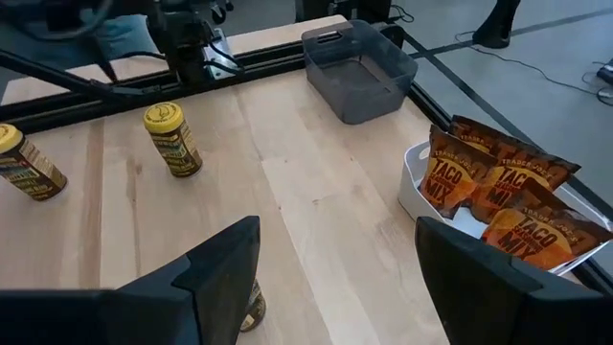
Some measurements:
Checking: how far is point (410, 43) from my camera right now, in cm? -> about 231.7 centimeters
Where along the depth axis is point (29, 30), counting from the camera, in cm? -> about 26.3 centimeters
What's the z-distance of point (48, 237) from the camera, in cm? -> about 40.9 centimeters
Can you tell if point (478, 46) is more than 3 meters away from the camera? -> no
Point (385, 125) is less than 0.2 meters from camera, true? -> no
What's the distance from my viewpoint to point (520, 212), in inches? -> about 12.6 inches
